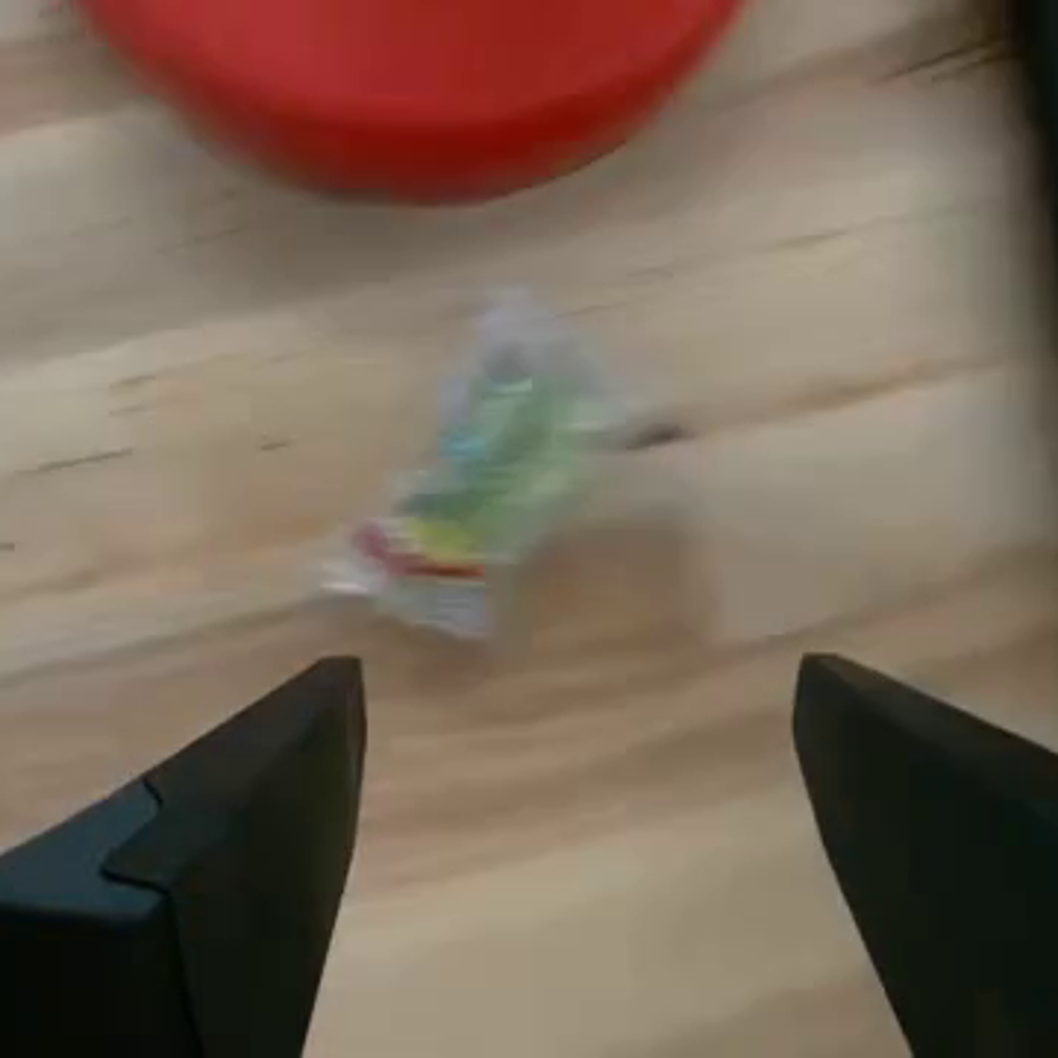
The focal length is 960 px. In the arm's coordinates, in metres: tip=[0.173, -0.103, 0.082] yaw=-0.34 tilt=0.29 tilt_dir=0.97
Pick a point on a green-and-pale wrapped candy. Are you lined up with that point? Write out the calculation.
Green-and-pale wrapped candy: at (480, 474)
Where the gripper would land: (515, 586)
Error right in the image ≈ -0.007 m
Error up in the image ≈ 0.024 m
Image right, in the arm's axes = (cos(yaw), sin(yaw)) = (cos(-0.34), sin(-0.34)) = (0.943, -0.333)
Image up, in the arm's axes = (-sin(yaw), cos(yaw)) = (0.333, 0.943)
Move = error right * image right + error up * image up = -0.007 * (0.943, -0.333) + 0.024 * (0.333, 0.943) = (0.001, 0.025) m
Goal = tip + move = (0.173, -0.103) + (0.001, 0.025) = (0.174, -0.078) m
Distance to move = sqrt(0.001^2 + 0.025^2) = 0.025 m
Lined up (within 0.02 m)? 0.025 >= 0.02, so no
